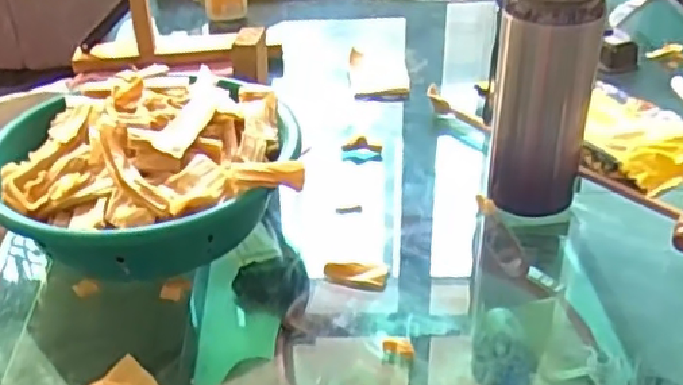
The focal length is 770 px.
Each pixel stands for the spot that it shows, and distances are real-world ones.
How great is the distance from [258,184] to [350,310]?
0.399 meters

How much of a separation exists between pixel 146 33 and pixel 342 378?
48.3cm

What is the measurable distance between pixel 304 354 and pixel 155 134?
39.8 cm

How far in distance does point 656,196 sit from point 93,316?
646 mm

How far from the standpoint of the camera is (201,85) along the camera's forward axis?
71.5 cm

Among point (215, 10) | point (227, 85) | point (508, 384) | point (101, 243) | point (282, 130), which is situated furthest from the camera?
point (215, 10)

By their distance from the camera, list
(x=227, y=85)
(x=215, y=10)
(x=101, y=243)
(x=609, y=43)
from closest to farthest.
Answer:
(x=101, y=243) → (x=227, y=85) → (x=609, y=43) → (x=215, y=10)

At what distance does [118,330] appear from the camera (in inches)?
36.60

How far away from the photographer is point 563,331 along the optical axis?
864 millimetres

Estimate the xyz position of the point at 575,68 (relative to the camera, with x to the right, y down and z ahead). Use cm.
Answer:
(17.9, -9.6, 62.0)

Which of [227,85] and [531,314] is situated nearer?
[227,85]

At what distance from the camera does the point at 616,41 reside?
91.4 cm

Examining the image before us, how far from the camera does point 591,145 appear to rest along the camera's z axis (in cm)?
69.8

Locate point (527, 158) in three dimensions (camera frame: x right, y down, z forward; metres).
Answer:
(0.153, -0.028, 0.663)

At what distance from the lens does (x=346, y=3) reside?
1.254 metres

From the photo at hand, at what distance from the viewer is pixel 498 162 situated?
680 mm

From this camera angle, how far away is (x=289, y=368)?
88.9cm

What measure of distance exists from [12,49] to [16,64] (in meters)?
0.044

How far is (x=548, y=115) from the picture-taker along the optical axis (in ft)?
2.101

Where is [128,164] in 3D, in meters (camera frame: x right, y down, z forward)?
(-0.166, -0.022, 0.588)

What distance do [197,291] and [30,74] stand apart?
1317 mm

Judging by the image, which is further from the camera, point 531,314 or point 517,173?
point 531,314

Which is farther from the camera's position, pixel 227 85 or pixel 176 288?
pixel 227 85
